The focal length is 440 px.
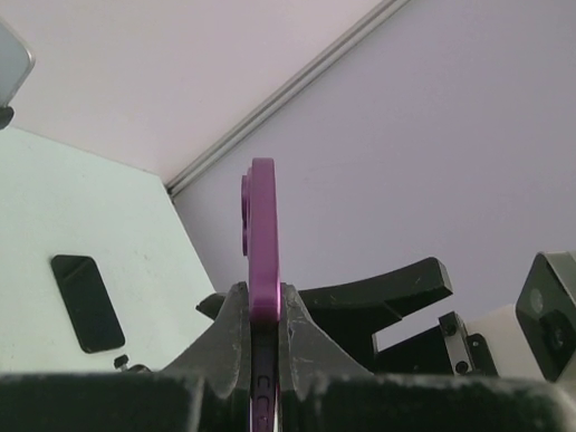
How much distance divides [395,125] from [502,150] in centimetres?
20.1

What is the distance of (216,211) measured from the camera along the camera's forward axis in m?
1.01

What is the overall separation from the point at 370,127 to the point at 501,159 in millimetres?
253

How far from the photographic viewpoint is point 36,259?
22.15 inches

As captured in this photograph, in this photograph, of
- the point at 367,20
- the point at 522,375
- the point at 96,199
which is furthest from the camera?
the point at 367,20

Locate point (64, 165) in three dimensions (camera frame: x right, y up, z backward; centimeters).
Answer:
(-38.4, 8.6, -73.5)

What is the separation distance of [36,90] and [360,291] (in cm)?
64.2

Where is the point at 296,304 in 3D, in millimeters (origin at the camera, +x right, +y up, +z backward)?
(2, -24, -119)

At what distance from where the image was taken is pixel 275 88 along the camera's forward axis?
963 millimetres

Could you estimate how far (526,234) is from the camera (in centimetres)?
76.8

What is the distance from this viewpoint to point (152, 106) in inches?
31.93

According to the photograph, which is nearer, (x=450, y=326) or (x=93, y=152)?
(x=450, y=326)

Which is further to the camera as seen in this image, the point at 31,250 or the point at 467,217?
the point at 467,217

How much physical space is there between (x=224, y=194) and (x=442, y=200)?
1.557 ft

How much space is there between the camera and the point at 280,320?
105 mm

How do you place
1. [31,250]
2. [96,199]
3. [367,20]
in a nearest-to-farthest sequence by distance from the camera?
[31,250], [96,199], [367,20]

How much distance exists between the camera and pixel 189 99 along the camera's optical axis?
84.7cm

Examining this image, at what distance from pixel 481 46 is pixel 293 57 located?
362mm

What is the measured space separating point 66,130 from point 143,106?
140mm

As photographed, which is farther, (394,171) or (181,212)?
(181,212)

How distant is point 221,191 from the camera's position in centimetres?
101.8

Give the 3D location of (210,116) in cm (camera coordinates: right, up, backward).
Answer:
(-16.4, 20.9, -92.3)

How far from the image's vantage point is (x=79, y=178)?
0.75m
